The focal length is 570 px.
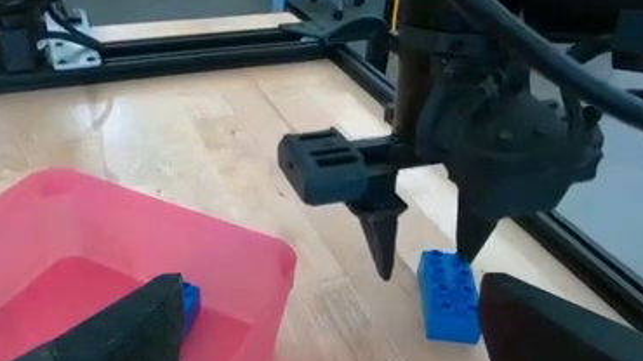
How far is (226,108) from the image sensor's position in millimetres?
584

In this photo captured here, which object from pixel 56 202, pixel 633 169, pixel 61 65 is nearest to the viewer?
pixel 56 202

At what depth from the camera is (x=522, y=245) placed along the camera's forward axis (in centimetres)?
44.0

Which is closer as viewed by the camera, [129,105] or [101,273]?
[101,273]

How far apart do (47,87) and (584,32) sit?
1.733ft

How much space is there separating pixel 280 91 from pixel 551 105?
0.38m

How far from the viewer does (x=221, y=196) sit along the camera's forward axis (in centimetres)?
45.5

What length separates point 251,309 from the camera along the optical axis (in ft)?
1.12

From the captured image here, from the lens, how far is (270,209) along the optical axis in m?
0.45

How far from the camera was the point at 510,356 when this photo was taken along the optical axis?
96mm

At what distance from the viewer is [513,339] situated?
0.311 ft

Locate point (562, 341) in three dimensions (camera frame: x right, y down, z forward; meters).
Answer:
(0.034, 0.023, 0.082)

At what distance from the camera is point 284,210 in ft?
1.47

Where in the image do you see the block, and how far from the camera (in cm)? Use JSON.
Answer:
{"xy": [449, 297], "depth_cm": 35.9}

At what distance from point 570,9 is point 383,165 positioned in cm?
11.4

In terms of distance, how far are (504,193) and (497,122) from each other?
0.04 meters

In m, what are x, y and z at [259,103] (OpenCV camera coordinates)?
(-0.067, -0.082, 0.602)

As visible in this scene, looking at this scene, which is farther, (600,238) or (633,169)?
(633,169)
